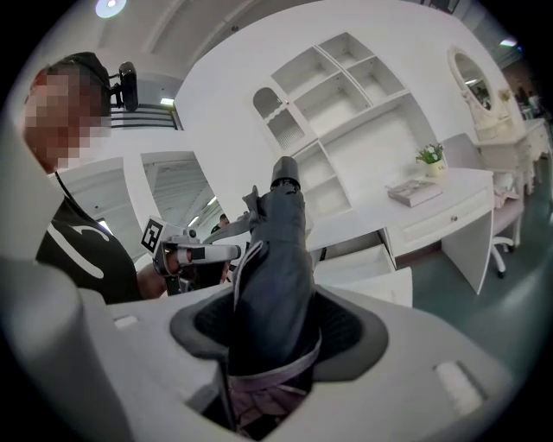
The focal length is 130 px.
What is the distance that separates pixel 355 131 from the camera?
807mm

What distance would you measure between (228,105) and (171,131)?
1116 mm

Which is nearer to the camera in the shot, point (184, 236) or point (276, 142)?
point (184, 236)

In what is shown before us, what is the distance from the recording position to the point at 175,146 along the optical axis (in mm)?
1470

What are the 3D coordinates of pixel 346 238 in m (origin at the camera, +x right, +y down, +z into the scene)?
(0.298, 0.081, 0.523)

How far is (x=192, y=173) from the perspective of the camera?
2517 millimetres

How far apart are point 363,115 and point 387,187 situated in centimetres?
53.2

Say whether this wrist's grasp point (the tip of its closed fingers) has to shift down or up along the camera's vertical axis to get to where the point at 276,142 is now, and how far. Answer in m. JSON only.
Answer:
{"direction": "up", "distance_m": 0.615}

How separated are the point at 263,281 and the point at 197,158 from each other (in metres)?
2.223

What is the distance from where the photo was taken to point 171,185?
241.1 centimetres

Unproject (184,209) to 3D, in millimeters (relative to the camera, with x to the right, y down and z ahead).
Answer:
(-3264, -377, 4033)

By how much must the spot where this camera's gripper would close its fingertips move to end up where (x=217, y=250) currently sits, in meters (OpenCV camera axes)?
(-0.087, -0.004, 0.086)

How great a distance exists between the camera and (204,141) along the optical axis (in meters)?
1.513

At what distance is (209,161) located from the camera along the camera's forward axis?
1590 millimetres

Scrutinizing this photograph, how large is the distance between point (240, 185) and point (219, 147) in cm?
59.0

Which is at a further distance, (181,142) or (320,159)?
(181,142)

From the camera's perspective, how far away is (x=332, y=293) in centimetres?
8.6

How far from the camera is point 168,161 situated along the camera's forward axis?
1.541 meters

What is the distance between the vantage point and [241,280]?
0.093 metres

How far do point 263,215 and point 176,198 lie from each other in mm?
4105

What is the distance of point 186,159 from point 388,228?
254.7 cm

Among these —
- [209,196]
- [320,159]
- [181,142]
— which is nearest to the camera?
[320,159]

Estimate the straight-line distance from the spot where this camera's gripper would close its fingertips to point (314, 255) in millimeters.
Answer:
675

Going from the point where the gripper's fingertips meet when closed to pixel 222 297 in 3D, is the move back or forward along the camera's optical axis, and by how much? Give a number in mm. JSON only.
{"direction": "back", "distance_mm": 27}

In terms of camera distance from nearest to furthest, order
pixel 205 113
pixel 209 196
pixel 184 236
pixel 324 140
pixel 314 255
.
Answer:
pixel 184 236, pixel 314 255, pixel 324 140, pixel 205 113, pixel 209 196

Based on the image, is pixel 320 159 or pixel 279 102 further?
pixel 320 159

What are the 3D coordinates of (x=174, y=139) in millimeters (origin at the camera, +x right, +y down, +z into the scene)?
(-1547, -1214, 1470)
